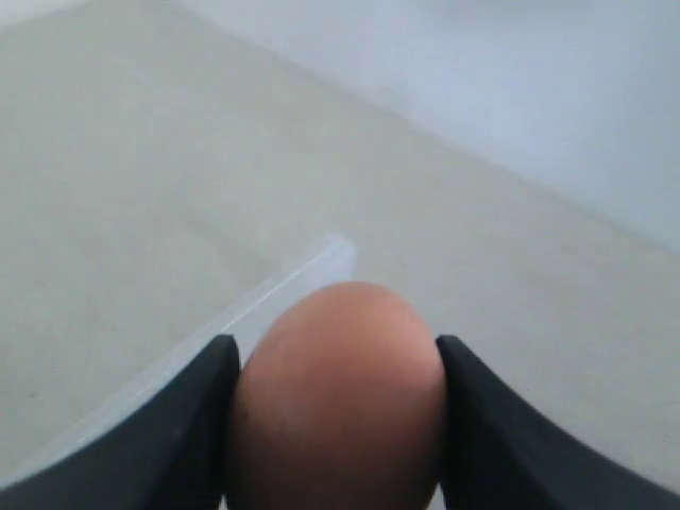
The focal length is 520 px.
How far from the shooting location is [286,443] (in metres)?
0.086

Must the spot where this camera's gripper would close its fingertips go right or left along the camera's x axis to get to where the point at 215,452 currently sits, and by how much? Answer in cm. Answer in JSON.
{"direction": "left", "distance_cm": 2.1}

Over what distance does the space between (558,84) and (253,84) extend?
33.0 cm

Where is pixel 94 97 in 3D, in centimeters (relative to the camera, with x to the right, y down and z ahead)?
(-25.4, -16.2, 55.9)

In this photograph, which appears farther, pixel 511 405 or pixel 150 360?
pixel 150 360

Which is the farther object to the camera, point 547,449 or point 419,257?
point 419,257

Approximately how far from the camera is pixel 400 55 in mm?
481

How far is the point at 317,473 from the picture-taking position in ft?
0.275

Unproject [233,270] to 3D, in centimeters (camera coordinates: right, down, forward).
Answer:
(-7.3, 1.7, 38.9)

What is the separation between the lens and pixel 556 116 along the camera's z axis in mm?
414

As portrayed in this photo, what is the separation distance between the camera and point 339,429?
8.4 centimetres

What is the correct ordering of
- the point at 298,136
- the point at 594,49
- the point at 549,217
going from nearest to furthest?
the point at 594,49, the point at 549,217, the point at 298,136

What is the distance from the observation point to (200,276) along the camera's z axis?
0.384 meters

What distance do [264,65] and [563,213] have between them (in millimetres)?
382

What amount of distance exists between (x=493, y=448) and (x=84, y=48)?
70.7 cm

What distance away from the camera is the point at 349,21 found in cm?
50.0

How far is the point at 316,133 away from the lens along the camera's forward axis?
522mm

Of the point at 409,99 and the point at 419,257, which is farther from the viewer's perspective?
the point at 409,99

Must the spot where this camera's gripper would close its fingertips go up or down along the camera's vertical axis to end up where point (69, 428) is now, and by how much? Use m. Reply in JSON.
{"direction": "down", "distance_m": 0.070}

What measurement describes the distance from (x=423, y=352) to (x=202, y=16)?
659 millimetres

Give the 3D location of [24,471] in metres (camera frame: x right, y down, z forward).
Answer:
(-0.164, 0.119, 0.283)

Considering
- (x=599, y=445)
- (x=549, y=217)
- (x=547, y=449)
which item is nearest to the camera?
(x=547, y=449)

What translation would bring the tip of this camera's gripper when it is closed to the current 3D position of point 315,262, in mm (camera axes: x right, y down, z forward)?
(-9, -23, 185)

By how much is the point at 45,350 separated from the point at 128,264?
0.082 metres

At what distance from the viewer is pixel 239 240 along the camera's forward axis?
41.1cm

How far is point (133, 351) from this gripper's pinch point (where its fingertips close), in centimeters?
25.3
